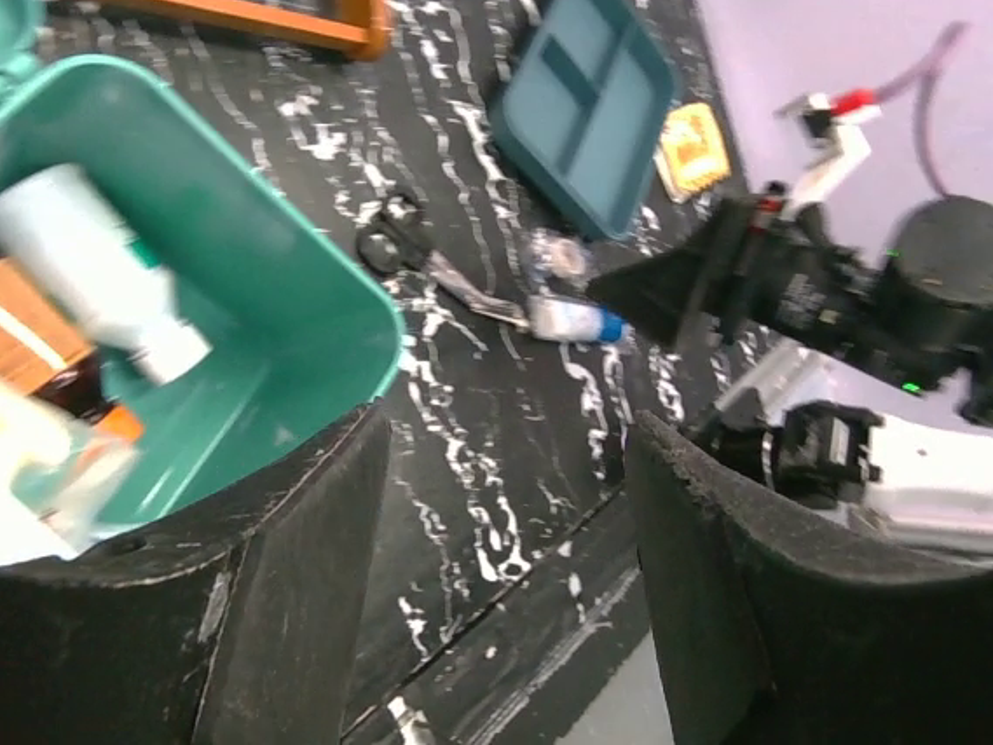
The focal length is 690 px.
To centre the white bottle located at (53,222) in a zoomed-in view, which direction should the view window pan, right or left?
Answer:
left
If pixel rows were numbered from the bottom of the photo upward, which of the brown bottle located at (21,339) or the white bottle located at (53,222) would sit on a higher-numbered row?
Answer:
the white bottle
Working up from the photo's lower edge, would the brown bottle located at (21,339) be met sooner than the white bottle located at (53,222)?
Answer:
yes
